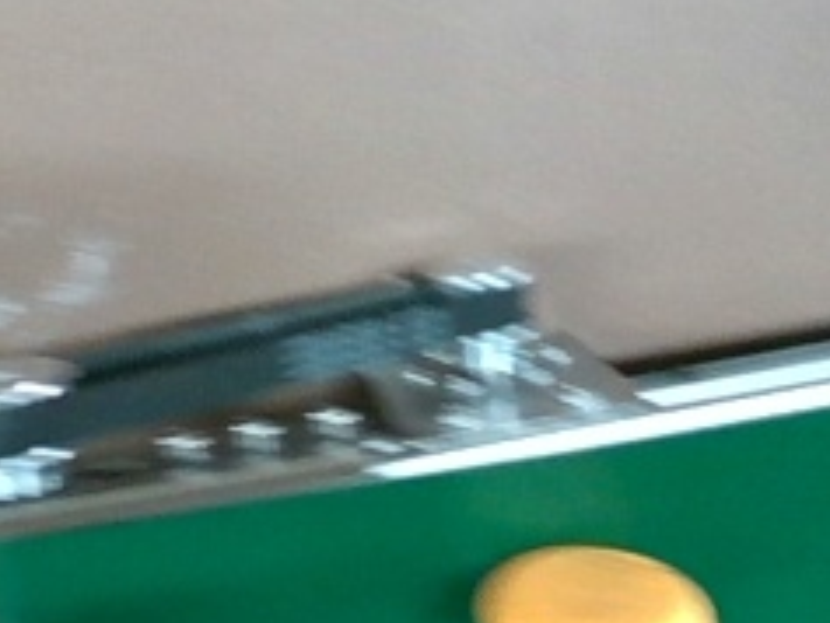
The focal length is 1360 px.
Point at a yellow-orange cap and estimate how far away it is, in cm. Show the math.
Pixel: (576, 614)
Edge pixels: (478, 617), (716, 617)
Apparent size = 716 − 478 = 238 px
Actual size ≈ 4.8 cm
Distance = focal length × actual size ÷ apparent size = 1360 × 4.8 ÷ 238 = 27.4 cm
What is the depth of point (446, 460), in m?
0.26
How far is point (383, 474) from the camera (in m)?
0.26
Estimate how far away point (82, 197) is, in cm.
30.7
